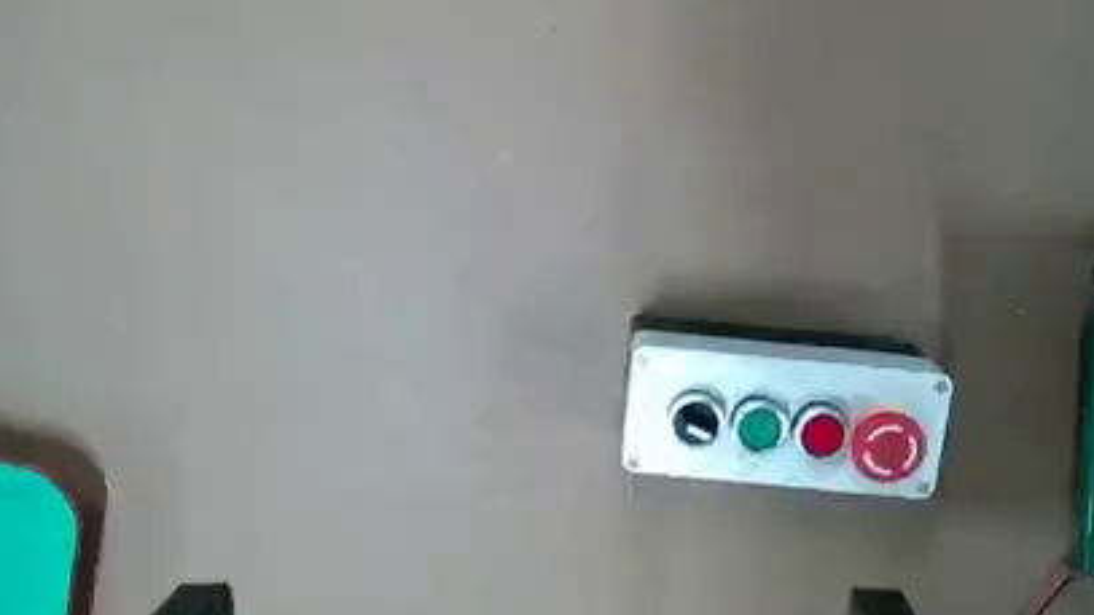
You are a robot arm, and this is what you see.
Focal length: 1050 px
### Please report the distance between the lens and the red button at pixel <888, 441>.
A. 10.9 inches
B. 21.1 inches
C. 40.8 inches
B

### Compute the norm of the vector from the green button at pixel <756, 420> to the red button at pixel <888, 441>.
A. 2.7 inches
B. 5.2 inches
A

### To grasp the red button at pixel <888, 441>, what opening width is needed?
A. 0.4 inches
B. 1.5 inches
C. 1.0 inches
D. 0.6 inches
B

